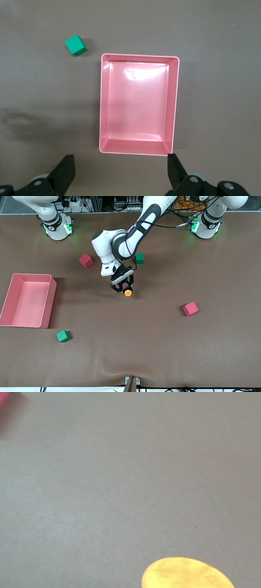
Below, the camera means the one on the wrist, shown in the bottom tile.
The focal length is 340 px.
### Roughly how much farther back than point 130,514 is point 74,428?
Roughly 73 mm.

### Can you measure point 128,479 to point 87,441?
Roughly 69 mm.

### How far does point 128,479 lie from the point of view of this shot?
Roughly 337 mm.

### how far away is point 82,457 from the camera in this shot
Roughly 363 mm.

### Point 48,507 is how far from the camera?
Roughly 337 mm.

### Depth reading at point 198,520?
Roughly 298 mm.

